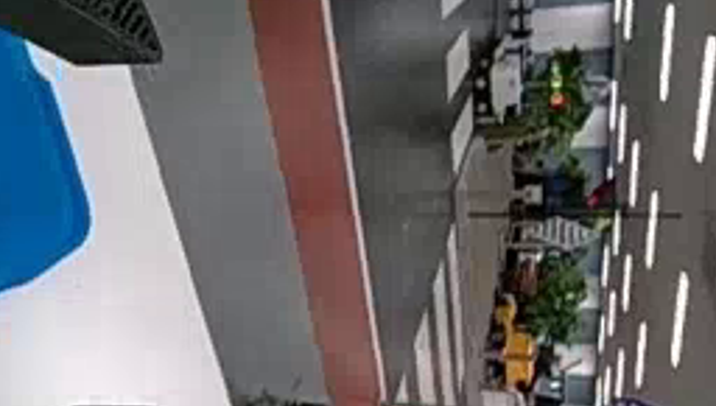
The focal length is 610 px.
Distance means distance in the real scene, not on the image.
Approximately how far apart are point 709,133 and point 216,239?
5.631m

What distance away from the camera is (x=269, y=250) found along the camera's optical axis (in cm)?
257.0

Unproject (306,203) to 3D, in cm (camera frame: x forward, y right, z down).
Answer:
(311.2, -26.0, 0.4)

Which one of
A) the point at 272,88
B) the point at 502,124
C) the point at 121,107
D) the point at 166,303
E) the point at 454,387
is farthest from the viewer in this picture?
the point at 502,124

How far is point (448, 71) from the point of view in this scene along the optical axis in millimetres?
7091

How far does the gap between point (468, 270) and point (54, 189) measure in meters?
7.649

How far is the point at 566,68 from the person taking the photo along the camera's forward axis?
10108 mm

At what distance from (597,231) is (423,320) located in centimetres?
665.7

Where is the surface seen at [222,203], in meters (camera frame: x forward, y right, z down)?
(2.222, -0.489, 0.003)

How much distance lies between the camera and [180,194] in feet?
6.482

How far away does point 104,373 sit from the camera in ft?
1.869

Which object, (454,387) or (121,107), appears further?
(454,387)

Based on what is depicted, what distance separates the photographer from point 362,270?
12.900ft

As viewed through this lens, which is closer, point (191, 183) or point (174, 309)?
point (174, 309)

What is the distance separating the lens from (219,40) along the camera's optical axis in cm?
224.0

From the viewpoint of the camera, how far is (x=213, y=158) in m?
2.177

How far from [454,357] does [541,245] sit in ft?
15.904

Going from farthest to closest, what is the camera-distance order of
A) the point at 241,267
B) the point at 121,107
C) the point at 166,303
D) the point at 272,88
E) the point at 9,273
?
the point at 272,88
the point at 241,267
the point at 166,303
the point at 121,107
the point at 9,273

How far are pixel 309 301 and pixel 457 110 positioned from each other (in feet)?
16.709

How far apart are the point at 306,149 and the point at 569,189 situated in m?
8.826

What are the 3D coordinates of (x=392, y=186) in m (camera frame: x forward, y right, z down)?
(4.627, 0.271, -0.123)

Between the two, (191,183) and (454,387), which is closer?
(191,183)

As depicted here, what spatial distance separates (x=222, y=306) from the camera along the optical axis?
2198mm
